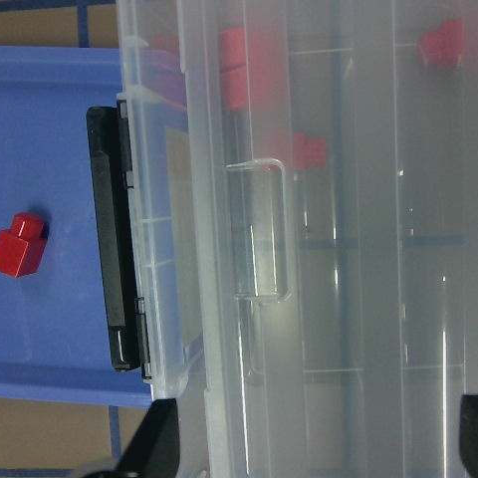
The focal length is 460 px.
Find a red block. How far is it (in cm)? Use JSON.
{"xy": [20, 244], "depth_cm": 42.8}
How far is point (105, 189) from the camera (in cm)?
29.6
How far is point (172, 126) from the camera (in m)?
0.31
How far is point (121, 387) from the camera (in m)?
0.45
